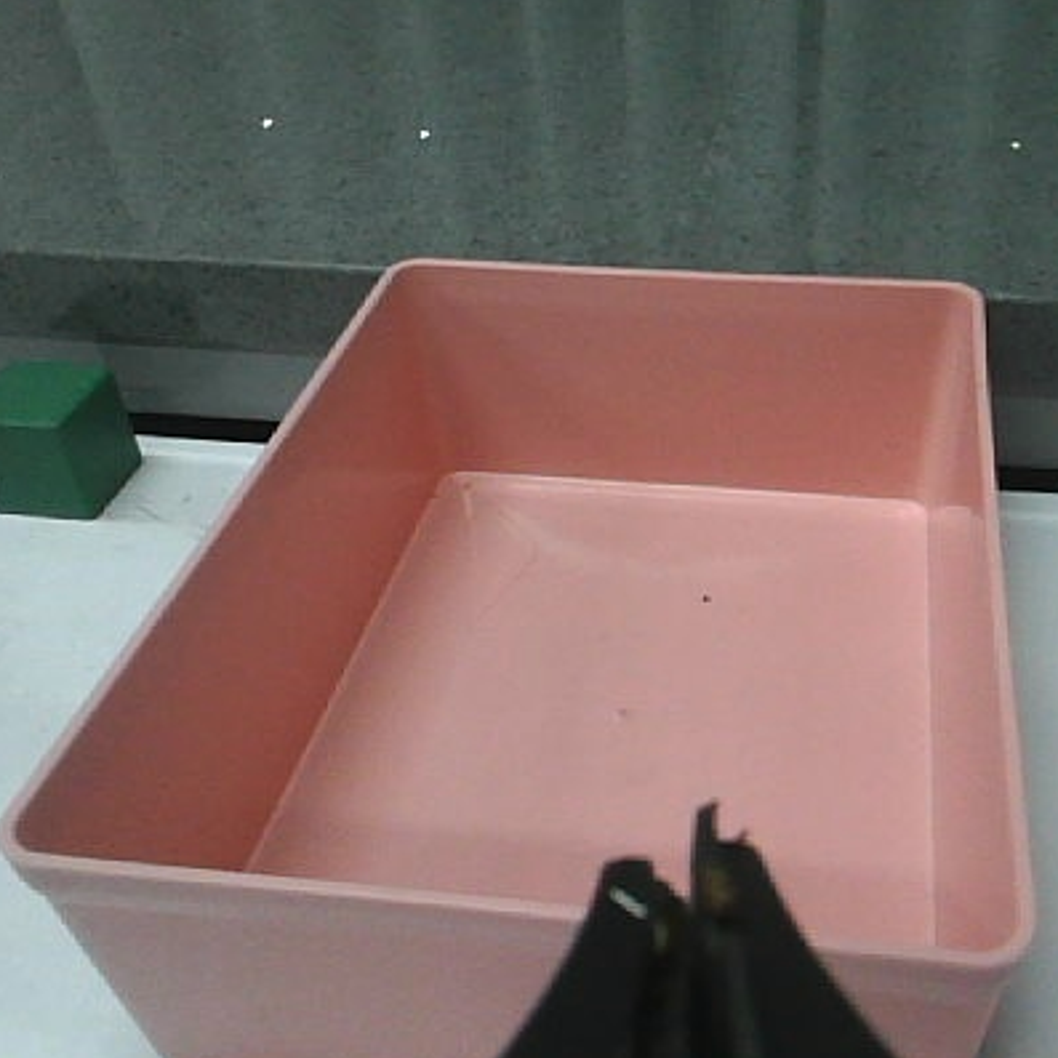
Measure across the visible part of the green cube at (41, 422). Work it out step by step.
Actual span ~ 7.2 cm
Opposite edges: (21, 364), (76, 517)
Apparent span = sqrt((76 - 21)**2 + (517 - 364)**2) = 163 px
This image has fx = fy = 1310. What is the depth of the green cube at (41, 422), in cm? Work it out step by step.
Depth = focal length * actual span / apparent span = 1310 * 7.2 / 163 = 57.9 cm
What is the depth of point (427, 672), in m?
0.497
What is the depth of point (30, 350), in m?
0.618
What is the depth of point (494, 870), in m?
0.426
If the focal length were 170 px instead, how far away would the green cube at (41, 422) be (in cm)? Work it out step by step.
Depth = focal length * actual span / apparent span = 170 * 7.2 / 163 = 7.5 cm
